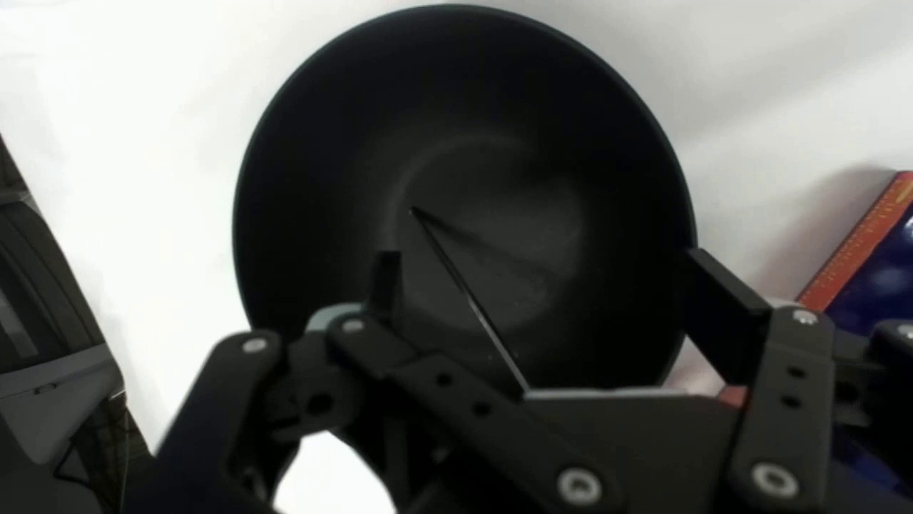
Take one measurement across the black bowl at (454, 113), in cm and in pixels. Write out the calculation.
Actual span ≈ 18.2 cm
Edge pixels: (251, 142), (694, 243)
Span in the image = √((694 - 251)² + (243 - 142)²) = 454 px
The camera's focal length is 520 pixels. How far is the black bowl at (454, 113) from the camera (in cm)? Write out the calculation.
Depth = focal length · actual span / span in the image = 520 · 18.2 / 454 = 20.8 cm
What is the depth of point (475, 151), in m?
0.24
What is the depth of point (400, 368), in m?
0.09
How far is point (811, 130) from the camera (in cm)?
18.9
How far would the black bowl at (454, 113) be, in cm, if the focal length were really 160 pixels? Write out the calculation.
Depth = focal length · actual span / span in the image = 160 · 18.2 / 454 = 6.4 cm
